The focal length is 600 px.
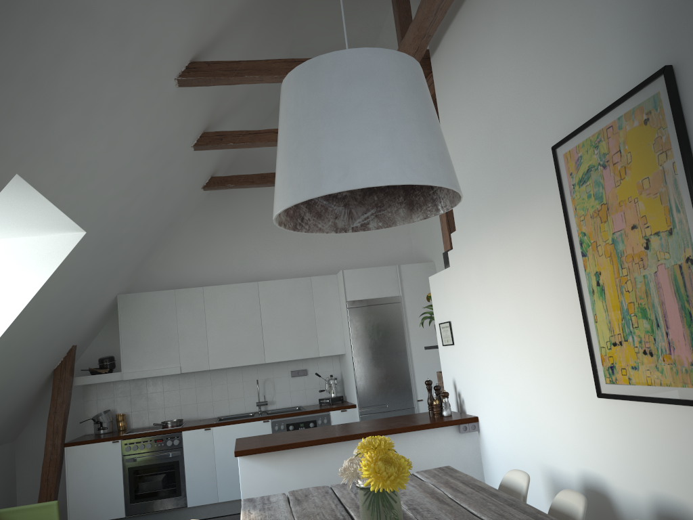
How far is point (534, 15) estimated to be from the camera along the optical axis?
2980 mm

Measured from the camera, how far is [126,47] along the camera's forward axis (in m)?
3.36

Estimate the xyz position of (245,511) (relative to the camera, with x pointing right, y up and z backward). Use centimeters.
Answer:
(-47, -117, -280)

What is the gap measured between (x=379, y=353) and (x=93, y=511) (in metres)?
3.22

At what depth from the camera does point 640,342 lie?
237cm

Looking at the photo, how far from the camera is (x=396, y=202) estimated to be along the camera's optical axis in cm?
252

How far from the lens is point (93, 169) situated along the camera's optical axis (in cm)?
398

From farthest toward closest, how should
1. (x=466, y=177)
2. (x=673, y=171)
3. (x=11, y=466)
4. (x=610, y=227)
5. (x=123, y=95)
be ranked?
1. (x=11, y=466)
2. (x=466, y=177)
3. (x=123, y=95)
4. (x=610, y=227)
5. (x=673, y=171)

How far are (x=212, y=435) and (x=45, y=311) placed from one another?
6.99 ft

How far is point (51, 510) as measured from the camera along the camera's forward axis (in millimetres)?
4574

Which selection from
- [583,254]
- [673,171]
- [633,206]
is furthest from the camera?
[583,254]

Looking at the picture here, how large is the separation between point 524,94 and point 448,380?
7.94 ft

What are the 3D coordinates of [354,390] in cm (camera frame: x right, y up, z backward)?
(8, -139, -642)

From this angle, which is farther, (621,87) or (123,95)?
(123,95)

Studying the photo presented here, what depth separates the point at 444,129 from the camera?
433 cm

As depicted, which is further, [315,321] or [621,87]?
[315,321]

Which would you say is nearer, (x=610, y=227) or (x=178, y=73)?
(x=610, y=227)

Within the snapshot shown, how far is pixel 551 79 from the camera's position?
9.46 ft

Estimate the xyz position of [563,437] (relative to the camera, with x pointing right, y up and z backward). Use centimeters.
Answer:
(111, -90, -307)

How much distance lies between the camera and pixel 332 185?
1.90 meters

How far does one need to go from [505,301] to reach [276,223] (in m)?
1.88

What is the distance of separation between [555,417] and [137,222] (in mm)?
4003

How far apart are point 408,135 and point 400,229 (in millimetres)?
5639
